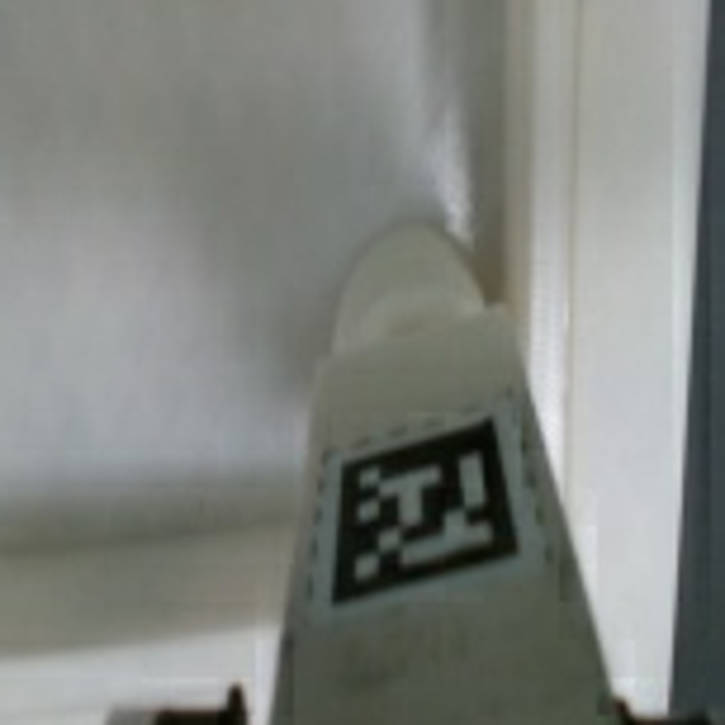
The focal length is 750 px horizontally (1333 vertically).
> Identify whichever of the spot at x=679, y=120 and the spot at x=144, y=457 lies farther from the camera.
The spot at x=144, y=457.
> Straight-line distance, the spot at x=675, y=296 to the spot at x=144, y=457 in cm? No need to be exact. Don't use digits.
Ten centimetres.
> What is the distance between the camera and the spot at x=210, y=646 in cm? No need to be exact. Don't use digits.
Thirteen centimetres.
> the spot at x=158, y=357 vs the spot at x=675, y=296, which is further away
The spot at x=158, y=357.
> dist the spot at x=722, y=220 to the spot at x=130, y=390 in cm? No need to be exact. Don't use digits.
Twelve centimetres.
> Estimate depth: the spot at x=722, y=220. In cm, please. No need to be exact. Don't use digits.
Fifteen centimetres.
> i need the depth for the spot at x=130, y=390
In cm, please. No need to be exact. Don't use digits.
Fifteen centimetres.
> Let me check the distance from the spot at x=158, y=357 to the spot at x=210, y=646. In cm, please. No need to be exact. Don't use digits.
Four centimetres.
